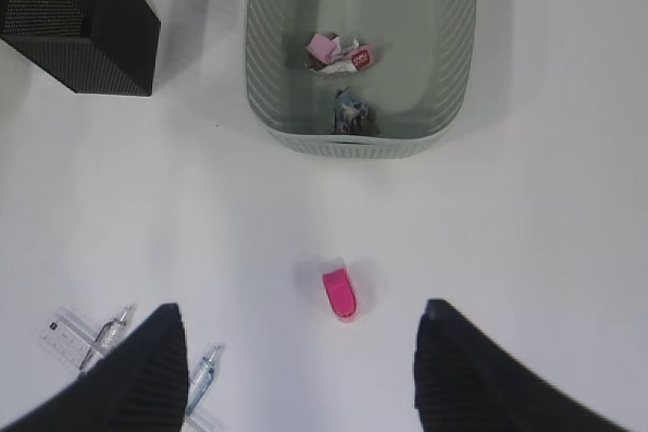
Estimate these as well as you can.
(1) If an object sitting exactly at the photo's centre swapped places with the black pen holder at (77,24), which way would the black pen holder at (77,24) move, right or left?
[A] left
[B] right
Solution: B
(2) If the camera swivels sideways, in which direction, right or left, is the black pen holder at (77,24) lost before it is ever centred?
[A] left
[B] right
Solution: B
